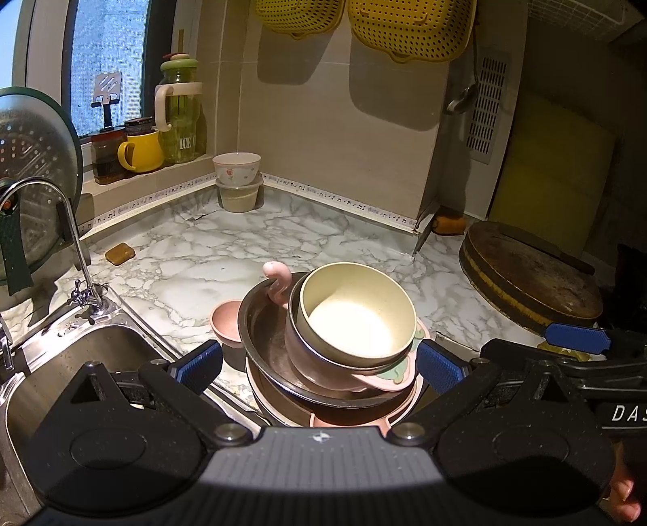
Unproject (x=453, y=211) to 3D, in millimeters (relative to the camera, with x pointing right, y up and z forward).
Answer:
(356, 157, 747)

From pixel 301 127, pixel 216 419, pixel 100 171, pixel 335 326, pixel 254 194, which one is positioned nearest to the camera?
pixel 216 419

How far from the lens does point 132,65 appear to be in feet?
1.492

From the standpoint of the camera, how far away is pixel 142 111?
554 millimetres

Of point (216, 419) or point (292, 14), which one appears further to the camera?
point (292, 14)

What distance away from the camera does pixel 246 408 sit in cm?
30.4

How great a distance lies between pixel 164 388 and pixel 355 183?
596mm

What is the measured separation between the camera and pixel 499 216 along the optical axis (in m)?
0.744

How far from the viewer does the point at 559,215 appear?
645mm

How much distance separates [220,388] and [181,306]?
157 mm

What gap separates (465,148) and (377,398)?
0.680m

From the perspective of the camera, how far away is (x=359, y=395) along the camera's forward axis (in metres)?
0.254

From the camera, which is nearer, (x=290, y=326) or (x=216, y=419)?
(x=216, y=419)

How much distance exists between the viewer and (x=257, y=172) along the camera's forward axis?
0.681m

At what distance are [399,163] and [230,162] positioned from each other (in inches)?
15.25

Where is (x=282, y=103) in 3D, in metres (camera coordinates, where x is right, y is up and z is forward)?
(-0.086, 0.375, 0.610)

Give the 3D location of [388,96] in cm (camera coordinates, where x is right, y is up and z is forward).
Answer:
(12.8, 32.5, 49.2)

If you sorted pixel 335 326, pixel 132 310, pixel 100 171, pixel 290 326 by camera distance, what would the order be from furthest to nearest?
pixel 100 171
pixel 132 310
pixel 335 326
pixel 290 326

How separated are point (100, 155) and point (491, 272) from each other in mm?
781

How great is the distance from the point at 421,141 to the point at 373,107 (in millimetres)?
114

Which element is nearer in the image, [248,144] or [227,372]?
[227,372]

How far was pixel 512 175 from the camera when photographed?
68.0 cm

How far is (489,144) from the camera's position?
0.629 meters
